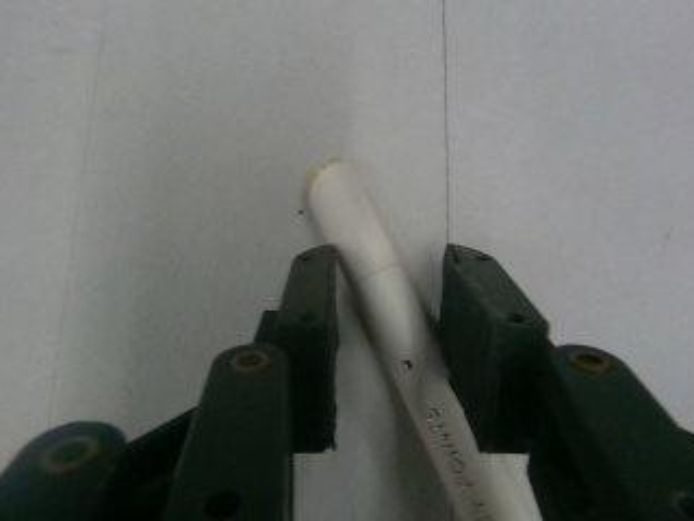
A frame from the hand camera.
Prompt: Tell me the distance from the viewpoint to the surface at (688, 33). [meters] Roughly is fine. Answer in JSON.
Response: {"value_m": 0.12}

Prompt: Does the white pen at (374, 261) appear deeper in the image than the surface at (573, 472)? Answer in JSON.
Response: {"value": true}

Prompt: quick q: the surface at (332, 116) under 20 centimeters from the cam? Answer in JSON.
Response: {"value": true}

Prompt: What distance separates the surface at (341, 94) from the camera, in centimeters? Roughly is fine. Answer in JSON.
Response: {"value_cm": 12}

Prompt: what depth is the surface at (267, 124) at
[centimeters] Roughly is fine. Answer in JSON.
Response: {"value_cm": 12}

